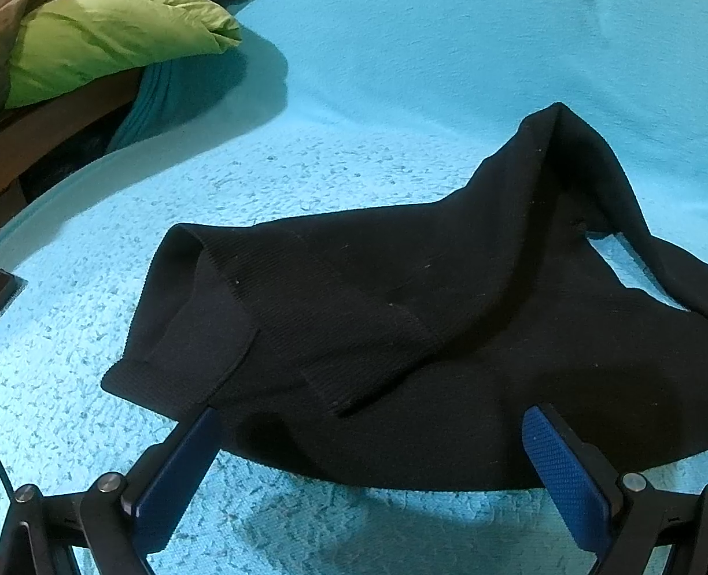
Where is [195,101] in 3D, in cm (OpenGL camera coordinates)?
(-27.4, 31.9, -50.9)

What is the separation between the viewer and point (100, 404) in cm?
14.6

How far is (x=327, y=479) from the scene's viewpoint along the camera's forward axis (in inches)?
4.99

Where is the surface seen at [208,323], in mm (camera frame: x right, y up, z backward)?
(-74, -18, -171)

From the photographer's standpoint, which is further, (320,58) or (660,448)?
(320,58)

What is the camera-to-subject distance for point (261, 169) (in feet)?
1.078

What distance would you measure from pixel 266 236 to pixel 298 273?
2.8cm

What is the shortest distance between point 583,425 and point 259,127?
1.525 ft

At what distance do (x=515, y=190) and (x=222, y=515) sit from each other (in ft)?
0.812

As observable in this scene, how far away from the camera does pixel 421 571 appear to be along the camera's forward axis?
3.99 inches

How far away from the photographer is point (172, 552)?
0.101 meters

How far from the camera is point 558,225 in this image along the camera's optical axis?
242 mm

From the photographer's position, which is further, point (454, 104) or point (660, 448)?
point (454, 104)

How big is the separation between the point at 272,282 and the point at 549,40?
541 mm

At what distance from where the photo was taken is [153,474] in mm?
68

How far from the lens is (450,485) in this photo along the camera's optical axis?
12.4 centimetres

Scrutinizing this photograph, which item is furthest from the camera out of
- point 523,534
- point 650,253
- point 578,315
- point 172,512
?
point 650,253

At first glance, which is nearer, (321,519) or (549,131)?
(321,519)

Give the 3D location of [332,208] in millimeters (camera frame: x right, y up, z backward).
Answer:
(-17, 61, -273)

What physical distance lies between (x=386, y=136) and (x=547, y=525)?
406 millimetres

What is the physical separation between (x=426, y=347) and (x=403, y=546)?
0.089m

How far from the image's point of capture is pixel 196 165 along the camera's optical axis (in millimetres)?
342

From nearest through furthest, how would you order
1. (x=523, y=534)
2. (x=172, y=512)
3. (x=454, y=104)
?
(x=172, y=512) < (x=523, y=534) < (x=454, y=104)
